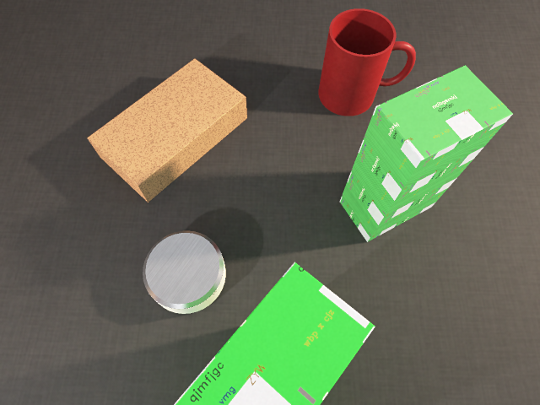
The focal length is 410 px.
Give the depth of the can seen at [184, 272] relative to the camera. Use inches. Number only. 16.7
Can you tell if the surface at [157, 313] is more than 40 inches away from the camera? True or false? false
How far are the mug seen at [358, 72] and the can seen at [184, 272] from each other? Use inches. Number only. 12.0
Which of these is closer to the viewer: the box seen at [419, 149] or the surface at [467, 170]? box seen at [419, 149]
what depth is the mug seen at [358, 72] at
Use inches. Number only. 19.0
